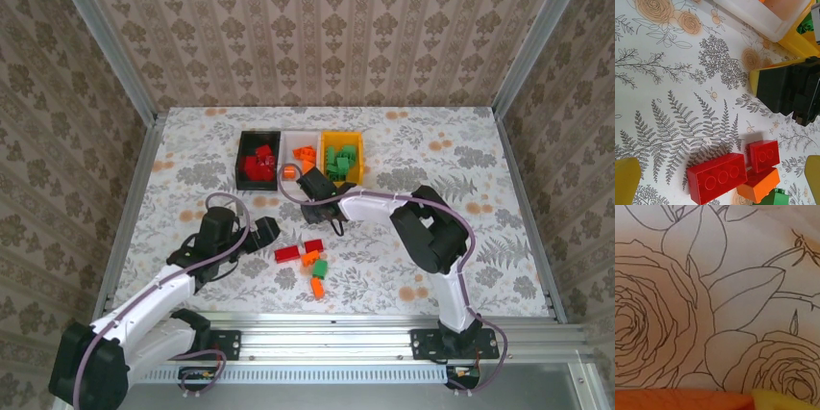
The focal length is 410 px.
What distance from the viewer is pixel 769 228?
10.2 cm

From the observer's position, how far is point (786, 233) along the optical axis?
0.338ft

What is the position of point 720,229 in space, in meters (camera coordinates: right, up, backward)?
(0.001, 0.019, -0.100)

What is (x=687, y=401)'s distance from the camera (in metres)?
0.091

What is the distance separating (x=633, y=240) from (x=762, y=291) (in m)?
0.033

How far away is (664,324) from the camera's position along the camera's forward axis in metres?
0.099

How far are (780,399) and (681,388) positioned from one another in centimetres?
2.3

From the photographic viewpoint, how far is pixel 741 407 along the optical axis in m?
0.088

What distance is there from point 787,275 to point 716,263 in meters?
0.017

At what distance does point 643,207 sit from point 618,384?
4.2 centimetres

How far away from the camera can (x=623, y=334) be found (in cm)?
9.7

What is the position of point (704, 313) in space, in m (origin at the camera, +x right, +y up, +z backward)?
(-0.003, -0.001, -0.101)

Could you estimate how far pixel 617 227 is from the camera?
9.6 cm

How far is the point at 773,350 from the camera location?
0.104m

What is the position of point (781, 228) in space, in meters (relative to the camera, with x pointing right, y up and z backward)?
(0.015, 0.019, -0.103)

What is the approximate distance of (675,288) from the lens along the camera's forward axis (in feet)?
0.325

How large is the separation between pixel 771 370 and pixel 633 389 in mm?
33

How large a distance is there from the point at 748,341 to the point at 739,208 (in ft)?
0.105
